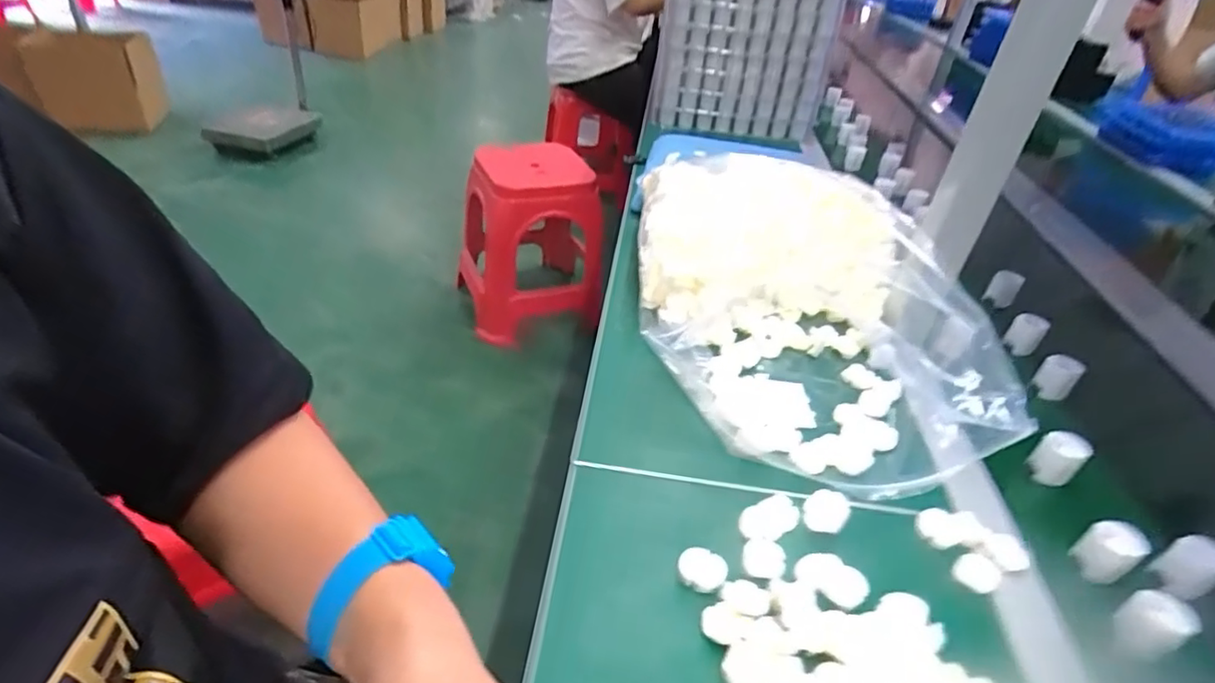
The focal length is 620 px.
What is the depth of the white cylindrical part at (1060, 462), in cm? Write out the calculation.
Edge pixels: (1077, 434), (1036, 482)
Real span ≈ 5.3 cm
Span in pixels = sqrt((1077 - 1036)^2 + (482 - 434)^2) = 63 px
Depth = focal length * real span / span in pixels = 620 * 5.3 / 63 = 52.2 cm
